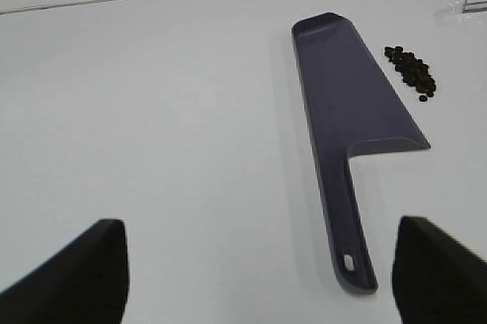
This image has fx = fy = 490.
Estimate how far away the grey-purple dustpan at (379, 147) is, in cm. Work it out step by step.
Real size ≈ 11.6 cm
Endpoints: (314, 159), (425, 139)
Size in the image = √((425 - 314)² + (159 - 139)²) = 113 px
Distance from the camera = focal length · real size / size in the image = 490 · 11.6 / 113 = 50.3 cm
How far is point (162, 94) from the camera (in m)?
0.561
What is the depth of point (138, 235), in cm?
44.2
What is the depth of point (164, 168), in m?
0.490
